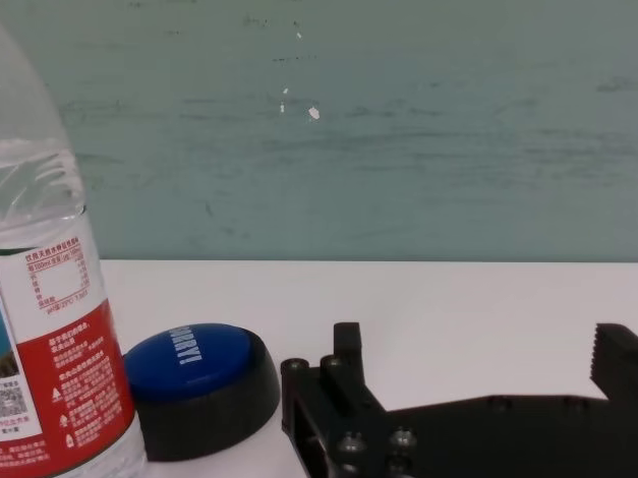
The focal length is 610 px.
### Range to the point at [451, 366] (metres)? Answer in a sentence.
The depth of the point at [451, 366] is 0.343 metres.

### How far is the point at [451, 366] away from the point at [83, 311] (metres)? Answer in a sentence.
Measured point to point, the point at [451, 366] and the point at [83, 311] are 0.203 metres apart.

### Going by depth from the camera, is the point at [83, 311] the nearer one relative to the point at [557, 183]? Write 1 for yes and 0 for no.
1

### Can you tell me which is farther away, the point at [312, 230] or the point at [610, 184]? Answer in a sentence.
Comparing how far the point at [312, 230] and the point at [610, 184] are from the camera, the farther is the point at [312, 230].

